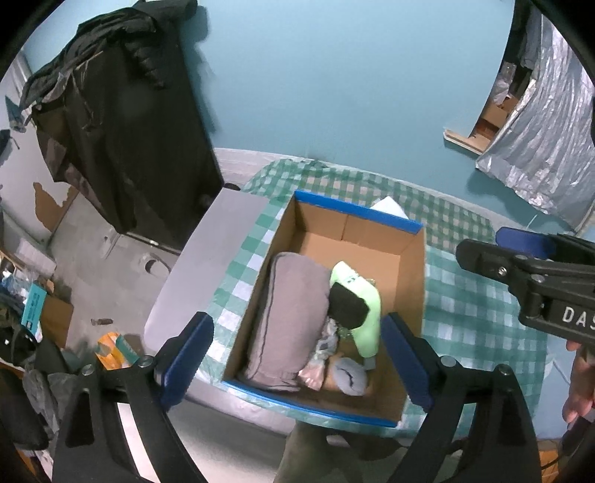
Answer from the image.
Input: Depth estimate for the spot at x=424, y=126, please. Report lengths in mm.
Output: 639 millimeters
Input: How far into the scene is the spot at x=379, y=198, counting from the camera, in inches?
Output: 35.6 inches
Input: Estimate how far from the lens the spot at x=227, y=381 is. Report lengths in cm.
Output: 23.1 centimeters
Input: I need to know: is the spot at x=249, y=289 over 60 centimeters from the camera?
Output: no
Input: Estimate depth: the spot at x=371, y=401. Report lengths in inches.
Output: 11.6 inches
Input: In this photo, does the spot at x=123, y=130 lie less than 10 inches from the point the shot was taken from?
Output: no
